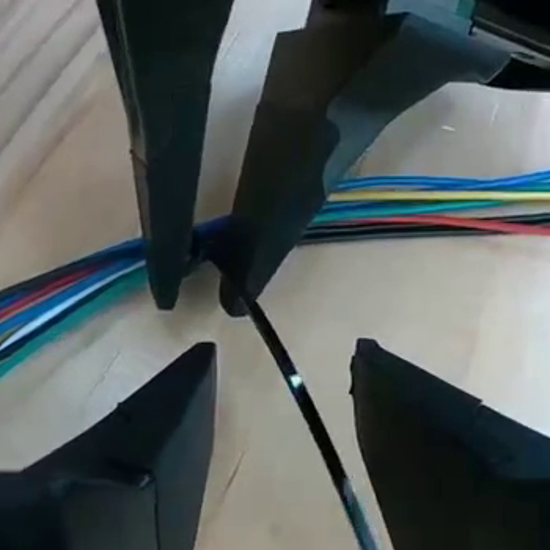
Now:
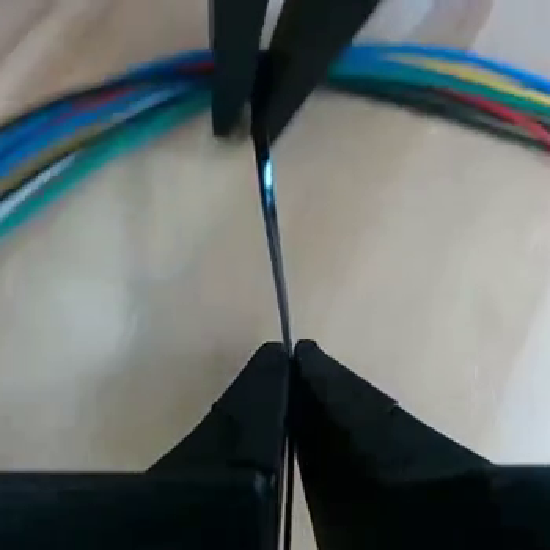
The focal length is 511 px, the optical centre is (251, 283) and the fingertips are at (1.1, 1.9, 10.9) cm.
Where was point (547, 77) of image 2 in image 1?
[444, 177]
